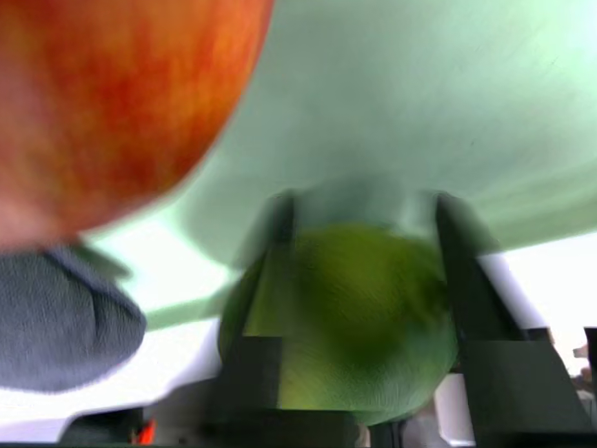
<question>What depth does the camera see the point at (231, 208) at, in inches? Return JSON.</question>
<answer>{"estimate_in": 6.0}</answer>
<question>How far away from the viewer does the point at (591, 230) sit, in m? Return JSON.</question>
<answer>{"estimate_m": 0.132}</answer>
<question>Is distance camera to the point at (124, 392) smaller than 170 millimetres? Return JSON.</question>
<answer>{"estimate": false}</answer>
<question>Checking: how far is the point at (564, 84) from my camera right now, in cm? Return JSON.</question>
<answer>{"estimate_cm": 10.2}</answer>
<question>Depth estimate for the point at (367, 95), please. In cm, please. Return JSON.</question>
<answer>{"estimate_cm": 10.9}</answer>
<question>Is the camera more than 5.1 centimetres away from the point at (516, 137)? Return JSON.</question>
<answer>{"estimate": true}</answer>
